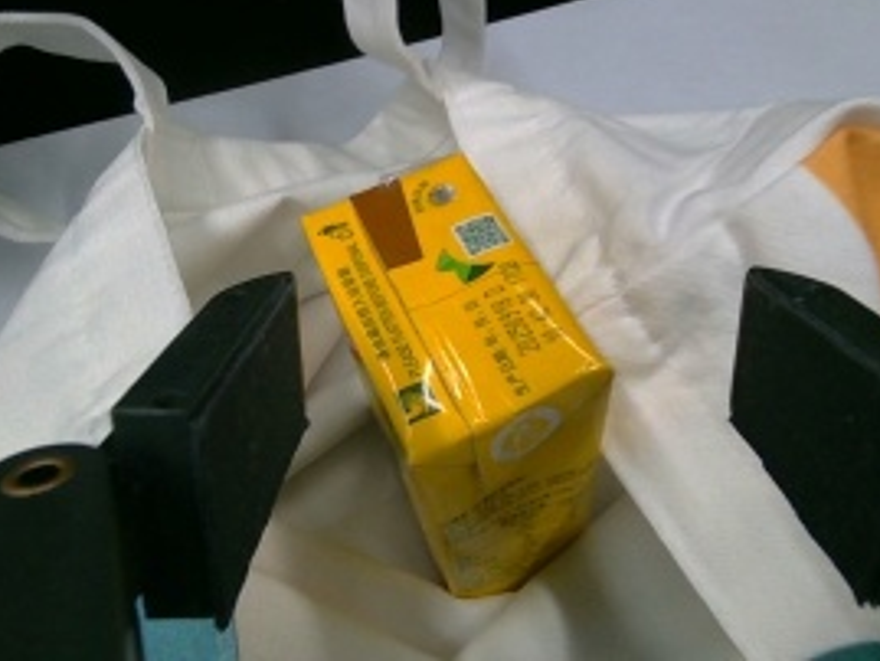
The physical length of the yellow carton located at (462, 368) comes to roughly 3.9 in.
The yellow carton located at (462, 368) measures 1.5 in across.
